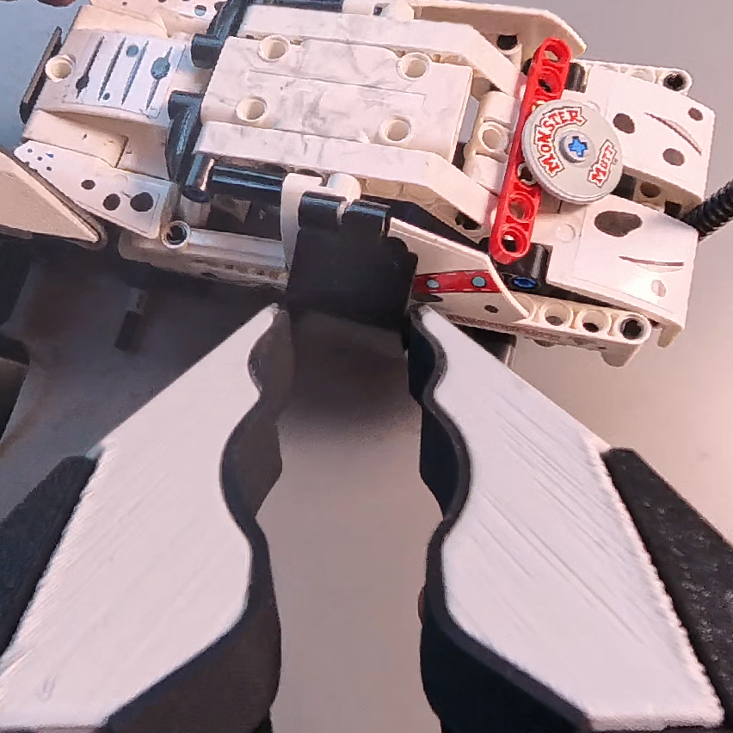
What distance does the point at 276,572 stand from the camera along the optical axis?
0.202 meters

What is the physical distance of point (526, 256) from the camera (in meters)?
0.148

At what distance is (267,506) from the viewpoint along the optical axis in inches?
8.21

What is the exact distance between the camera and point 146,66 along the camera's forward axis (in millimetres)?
165

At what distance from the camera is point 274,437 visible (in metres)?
0.104

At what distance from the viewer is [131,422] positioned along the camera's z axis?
10.0 cm

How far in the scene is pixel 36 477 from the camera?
8.39 inches

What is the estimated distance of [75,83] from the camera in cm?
16.5

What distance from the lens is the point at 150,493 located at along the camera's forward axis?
0.087 meters
